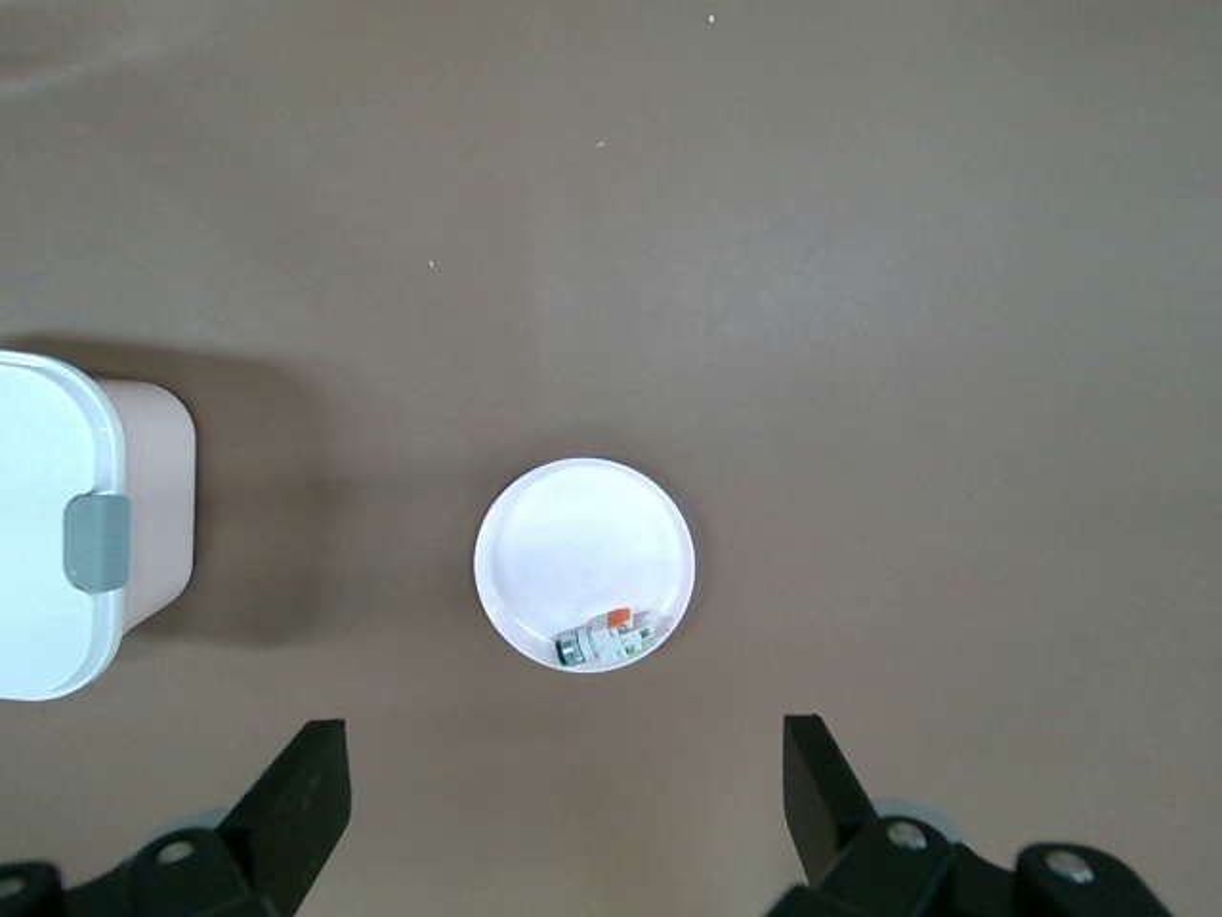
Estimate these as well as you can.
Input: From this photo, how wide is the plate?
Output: Roughly 7.2 inches
